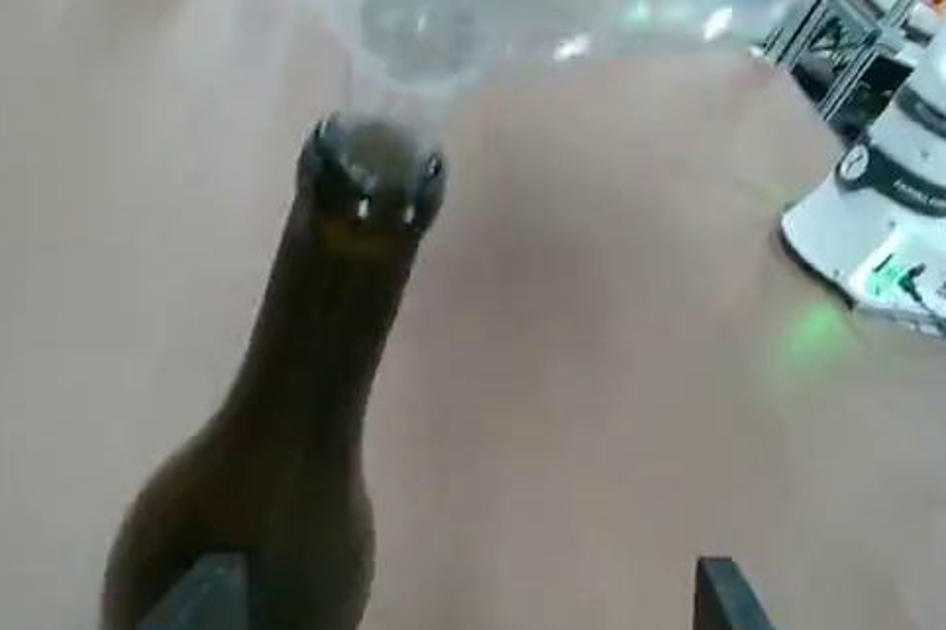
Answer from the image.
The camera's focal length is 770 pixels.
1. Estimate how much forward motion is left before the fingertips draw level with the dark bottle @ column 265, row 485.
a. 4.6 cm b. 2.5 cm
a
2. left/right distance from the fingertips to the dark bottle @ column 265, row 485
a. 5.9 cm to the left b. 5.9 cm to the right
a
